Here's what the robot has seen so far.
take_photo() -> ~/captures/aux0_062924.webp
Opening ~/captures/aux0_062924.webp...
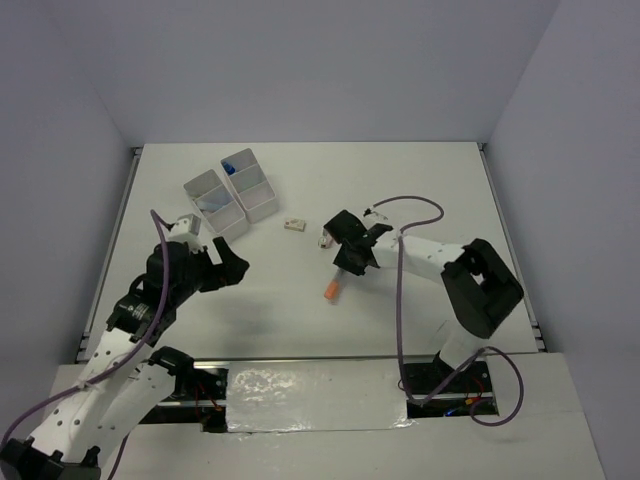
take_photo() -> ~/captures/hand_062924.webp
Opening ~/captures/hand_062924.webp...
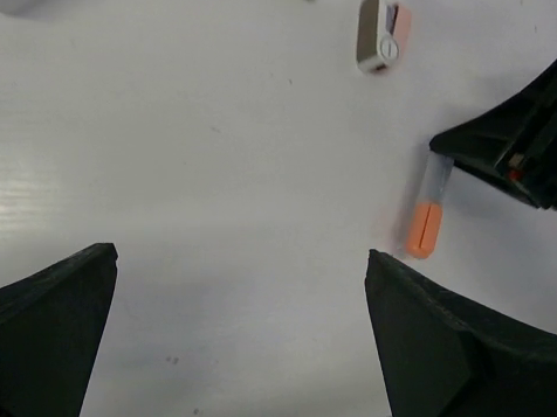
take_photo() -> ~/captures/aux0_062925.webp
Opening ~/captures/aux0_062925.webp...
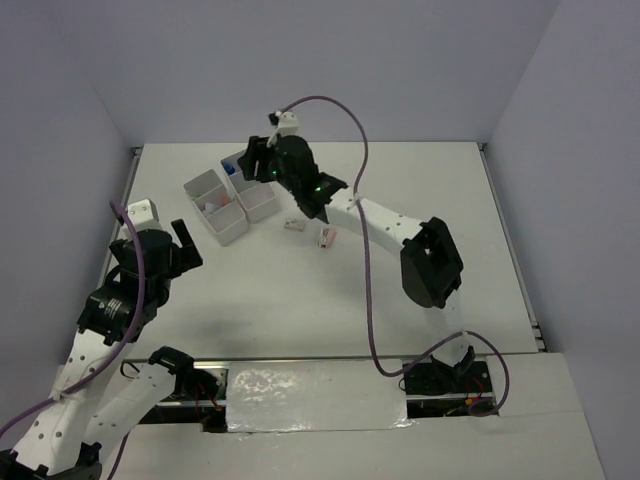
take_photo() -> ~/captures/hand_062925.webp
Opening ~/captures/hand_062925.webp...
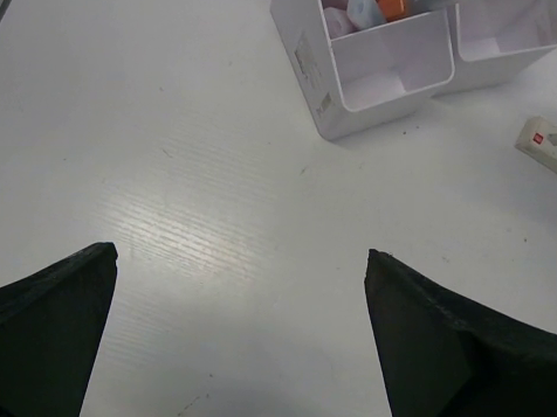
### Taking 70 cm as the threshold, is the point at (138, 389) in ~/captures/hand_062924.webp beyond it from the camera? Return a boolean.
false

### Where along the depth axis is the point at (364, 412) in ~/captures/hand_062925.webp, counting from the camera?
I'd estimate 36.6 cm.

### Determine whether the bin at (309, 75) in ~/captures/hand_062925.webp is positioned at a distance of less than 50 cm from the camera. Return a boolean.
true

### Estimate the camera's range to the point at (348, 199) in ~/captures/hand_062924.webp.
The camera is 38.0 cm from the point at (348, 199) in ~/captures/hand_062924.webp.

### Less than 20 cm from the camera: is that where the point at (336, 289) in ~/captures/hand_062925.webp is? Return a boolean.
false

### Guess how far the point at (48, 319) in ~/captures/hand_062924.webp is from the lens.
It's about 10.1 cm away.

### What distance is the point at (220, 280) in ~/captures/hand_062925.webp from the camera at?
36.8 cm from the camera.

